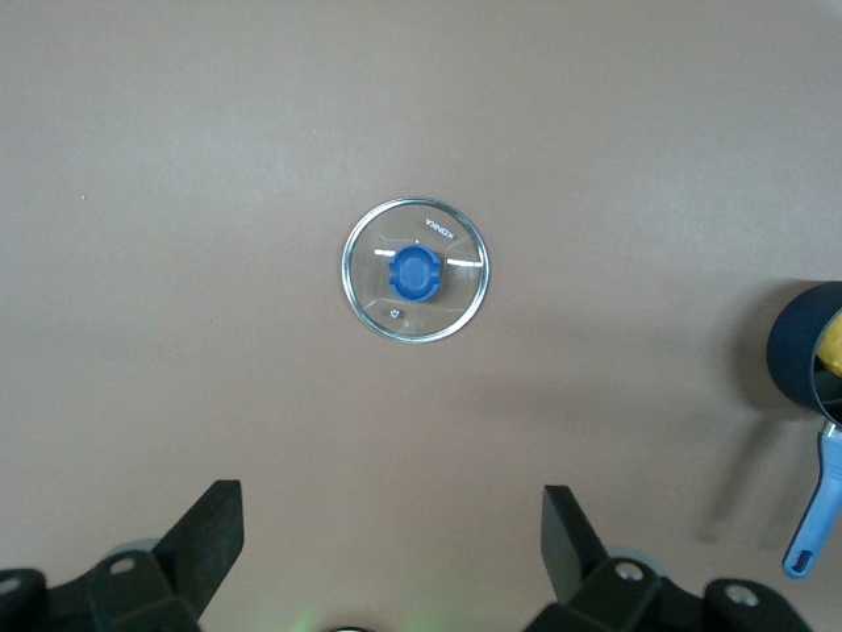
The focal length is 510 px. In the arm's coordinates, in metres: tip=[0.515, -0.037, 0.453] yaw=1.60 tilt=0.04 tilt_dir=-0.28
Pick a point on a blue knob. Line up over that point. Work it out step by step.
Blue knob: pixel (413, 266)
Where the gripper would land: (421, 326)
Error right in the picture ≈ -0.006 m
Error up in the picture ≈ 0.074 m
Picture right, in the arm's axes = (cos(yaw), sin(yaw)) = (cos(1.60), sin(1.60)) = (-0.029, 1.000)
Picture up, in the arm's axes = (-sin(yaw), cos(yaw)) = (-1.000, -0.029)
Move = error right * picture right + error up * picture up = -0.006 * (-0.029, 1.000) + 0.074 * (-1.000, -0.029) = (-0.074, -0.008) m
Goal = tip + move = (0.515, -0.037) + (-0.074, -0.008) = (0.441, -0.045) m
Length of the move = sqrt((-0.074)^2 + (-0.008)^2) = 0.074 m
Lined up before the move (within 0.02 m)? 0.074 >= 0.02, so no
